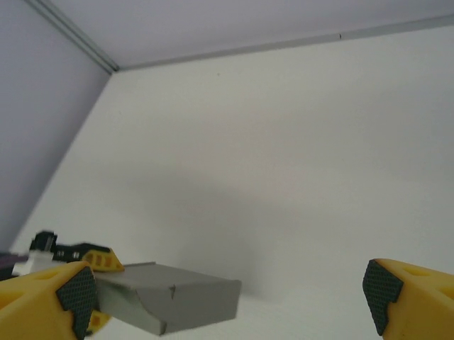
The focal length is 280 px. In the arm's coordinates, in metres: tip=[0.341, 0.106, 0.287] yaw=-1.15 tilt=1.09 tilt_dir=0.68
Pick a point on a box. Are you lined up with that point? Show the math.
Box: pixel (181, 302)
Where the gripper would land if lowered vertically: (344, 322)
Error right in the picture ≈ -0.115 m
Error up in the picture ≈ 0.013 m
Picture right, in the arm's axes = (cos(yaw), sin(yaw)) = (cos(-1.15), sin(-1.15)) = (0.408, -0.913)
Picture up, in the arm's axes = (-sin(yaw), cos(yaw)) = (0.913, 0.408)
Move = error right · picture right + error up · picture up = -0.115 · (0.408, -0.913) + 0.013 · (0.913, 0.408) = (-0.035, 0.110) m
New position = tip + move = (0.341, 0.106) + (-0.035, 0.110) = (0.306, 0.216) m
Distance to move = √((-0.035)² + 0.110²) = 0.115 m
Lined up (within 0.02 m)? 0.115 ≥ 0.02, so no
